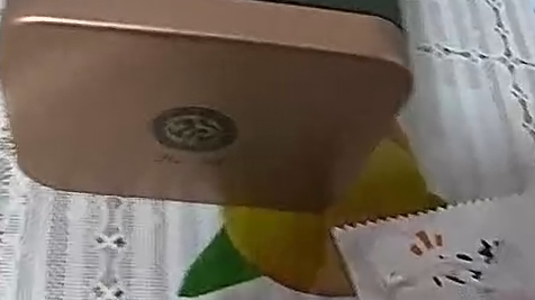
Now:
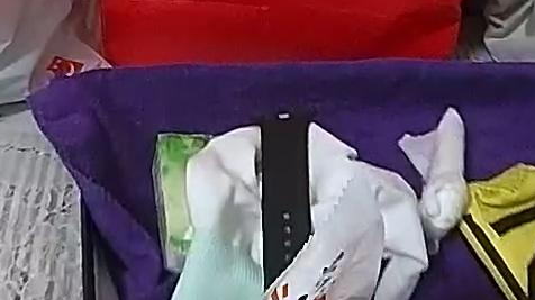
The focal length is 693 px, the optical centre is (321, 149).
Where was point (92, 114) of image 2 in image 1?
out of view
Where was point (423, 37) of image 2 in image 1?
out of view
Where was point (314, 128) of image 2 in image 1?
out of view
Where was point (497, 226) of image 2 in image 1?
out of view
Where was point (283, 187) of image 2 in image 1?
out of view
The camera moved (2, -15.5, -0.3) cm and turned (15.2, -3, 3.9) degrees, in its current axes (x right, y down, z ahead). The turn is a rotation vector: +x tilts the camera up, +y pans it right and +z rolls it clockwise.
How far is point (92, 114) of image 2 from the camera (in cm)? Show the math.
Match in image 1: out of view, so can't triangulate
Depth ≈ 33.7 cm
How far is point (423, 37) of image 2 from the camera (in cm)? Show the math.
Match in image 1: out of view, so can't triangulate
Depth ≈ 43.2 cm
